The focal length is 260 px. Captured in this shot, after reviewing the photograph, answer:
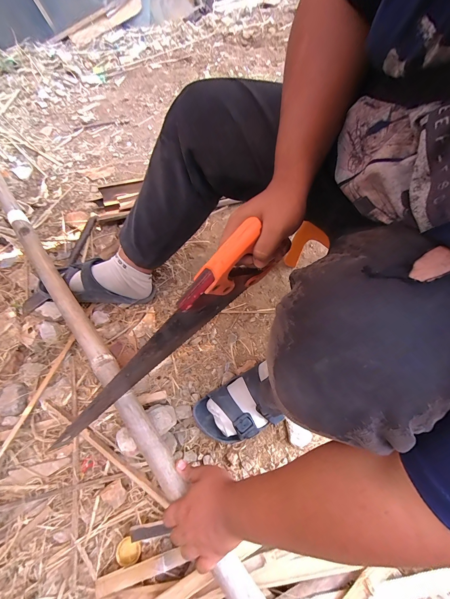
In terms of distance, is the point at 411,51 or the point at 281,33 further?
the point at 281,33

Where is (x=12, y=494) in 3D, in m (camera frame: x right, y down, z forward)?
(-0.397, 0.365, 0.491)

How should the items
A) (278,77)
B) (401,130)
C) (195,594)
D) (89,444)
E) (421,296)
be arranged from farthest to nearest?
1. (278,77)
2. (89,444)
3. (195,594)
4. (401,130)
5. (421,296)

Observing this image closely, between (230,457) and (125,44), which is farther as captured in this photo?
(125,44)

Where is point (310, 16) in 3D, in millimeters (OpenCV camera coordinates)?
(92, -305, 282)

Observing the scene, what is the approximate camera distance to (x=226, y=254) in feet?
1.021

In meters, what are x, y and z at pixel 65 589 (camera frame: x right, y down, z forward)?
(-0.260, 0.475, 0.429)

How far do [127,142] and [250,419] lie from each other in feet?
3.942

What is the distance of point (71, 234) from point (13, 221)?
0.142 metres

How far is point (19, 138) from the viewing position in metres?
1.180

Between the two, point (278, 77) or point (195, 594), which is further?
point (278, 77)

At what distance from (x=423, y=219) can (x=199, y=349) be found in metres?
0.505

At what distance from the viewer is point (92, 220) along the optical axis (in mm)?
786

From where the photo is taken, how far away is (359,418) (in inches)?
6.99

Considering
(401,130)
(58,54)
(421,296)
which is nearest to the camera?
(421,296)

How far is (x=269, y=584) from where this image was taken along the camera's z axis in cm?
41.3

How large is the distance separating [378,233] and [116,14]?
2.691 metres

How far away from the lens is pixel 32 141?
1170 millimetres

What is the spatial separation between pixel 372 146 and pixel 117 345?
59.6 cm

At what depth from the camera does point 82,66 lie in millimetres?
1551

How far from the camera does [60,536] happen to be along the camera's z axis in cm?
46.5

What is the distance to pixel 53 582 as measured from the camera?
0.435 m

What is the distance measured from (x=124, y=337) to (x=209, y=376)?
0.735ft
